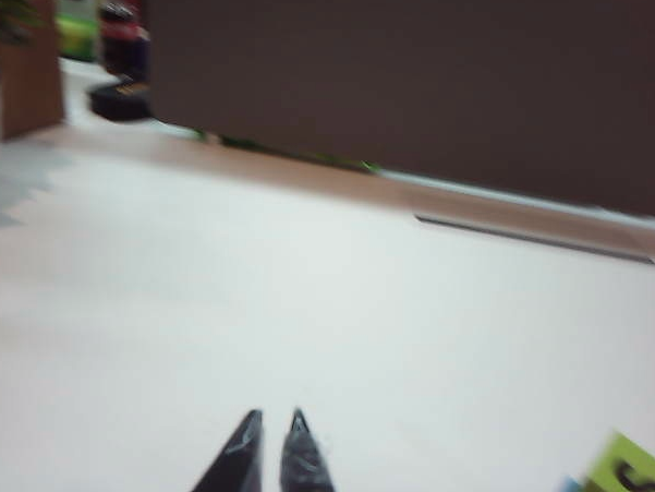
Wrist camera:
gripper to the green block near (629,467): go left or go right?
right
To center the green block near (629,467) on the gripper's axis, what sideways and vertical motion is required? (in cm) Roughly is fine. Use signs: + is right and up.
18, -17
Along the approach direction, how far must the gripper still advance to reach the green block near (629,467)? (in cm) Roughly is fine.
12
